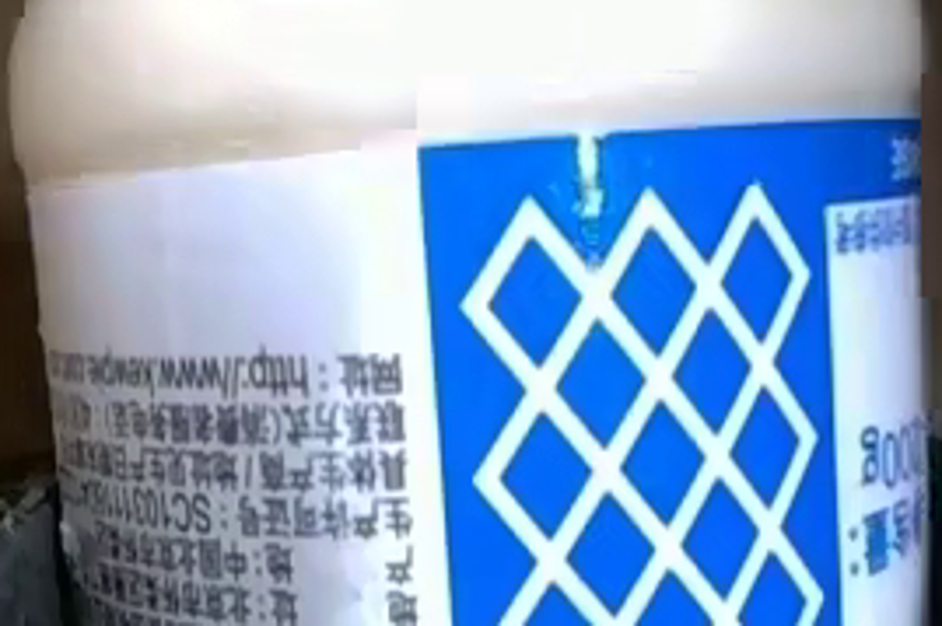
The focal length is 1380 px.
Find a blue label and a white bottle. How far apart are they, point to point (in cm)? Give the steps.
Blue label: pixel (628, 281), depth ≈ 7.2 cm
White bottle: pixel (474, 169), depth ≈ 7.1 cm
Offset in the image plane ≈ 1.0 cm
Depth offset = 7.2 - 7.1 = 0.1 cm
Straight-line distance = √(offset in the image plane² + depth offset²) = √(1.0² + 0.1²) = 1.0 cm
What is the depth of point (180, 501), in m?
0.078
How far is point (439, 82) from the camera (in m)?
0.071
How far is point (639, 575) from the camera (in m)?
0.073
